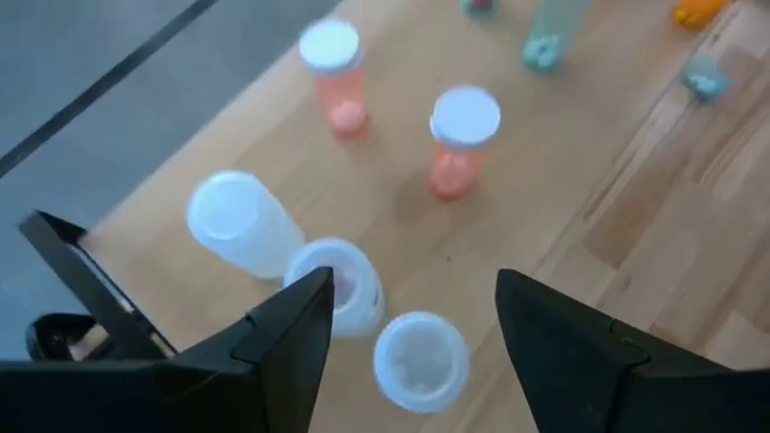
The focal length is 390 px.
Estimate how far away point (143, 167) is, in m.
1.34
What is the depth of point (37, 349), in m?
0.30
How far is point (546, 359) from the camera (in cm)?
8.2
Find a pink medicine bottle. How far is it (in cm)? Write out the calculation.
Location: (466, 110)
Endpoints: (432, 132), (482, 152)
Size in the image = √((482 − 432)² + (152 − 132)²) = 54 px
Physical size ≈ 2.3 cm
Depth = focal length × physical size ÷ size in the image = 390 × 2.3 ÷ 54 = 16.6 cm
